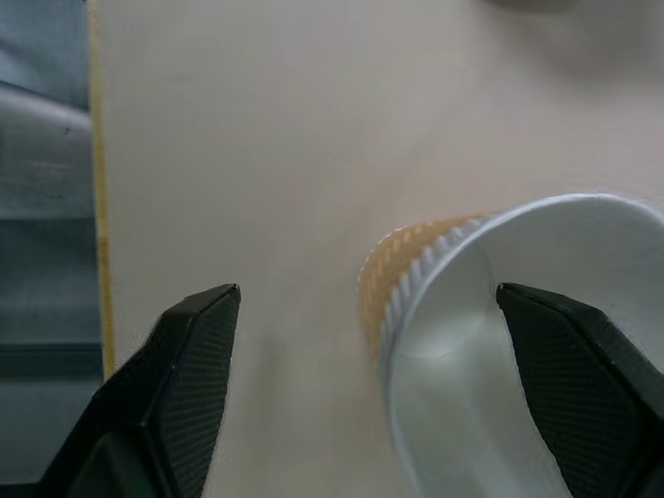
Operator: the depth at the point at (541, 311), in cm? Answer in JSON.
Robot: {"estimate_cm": 8}
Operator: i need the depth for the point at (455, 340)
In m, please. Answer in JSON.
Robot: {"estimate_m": 0.16}
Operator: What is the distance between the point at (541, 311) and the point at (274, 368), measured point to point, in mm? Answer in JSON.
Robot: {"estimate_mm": 105}
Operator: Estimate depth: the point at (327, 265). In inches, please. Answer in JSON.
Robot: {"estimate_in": 6}
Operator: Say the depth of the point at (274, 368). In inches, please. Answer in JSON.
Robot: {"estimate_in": 6}
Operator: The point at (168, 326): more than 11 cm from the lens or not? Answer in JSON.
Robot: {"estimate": false}
